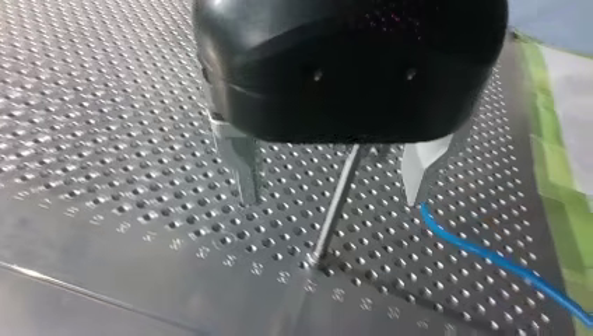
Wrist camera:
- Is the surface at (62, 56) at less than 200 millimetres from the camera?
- no
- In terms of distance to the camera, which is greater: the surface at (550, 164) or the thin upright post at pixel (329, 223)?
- Looks like the surface at (550, 164).
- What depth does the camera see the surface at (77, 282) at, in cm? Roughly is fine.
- Approximately 27 centimetres.
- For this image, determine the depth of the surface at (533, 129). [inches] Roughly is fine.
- Its depth is about 20 inches.
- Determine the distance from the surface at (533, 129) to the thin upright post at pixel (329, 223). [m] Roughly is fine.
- That's roughly 0.36 metres.
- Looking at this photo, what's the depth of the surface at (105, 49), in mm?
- Depth: 475 millimetres.
